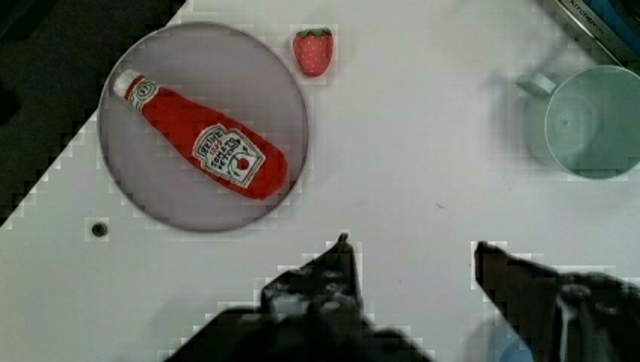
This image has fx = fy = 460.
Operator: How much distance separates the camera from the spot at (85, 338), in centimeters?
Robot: I'd say 54.9 centimeters.
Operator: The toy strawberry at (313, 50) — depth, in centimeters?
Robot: About 52.7 centimeters from the camera.
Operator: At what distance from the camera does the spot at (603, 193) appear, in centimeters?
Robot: It's 57.5 centimeters away.
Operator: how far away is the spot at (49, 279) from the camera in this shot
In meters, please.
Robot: Its depth is about 0.550 meters.
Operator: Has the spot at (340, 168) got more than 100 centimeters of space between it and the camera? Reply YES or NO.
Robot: NO.
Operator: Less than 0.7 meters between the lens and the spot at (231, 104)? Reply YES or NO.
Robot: YES.
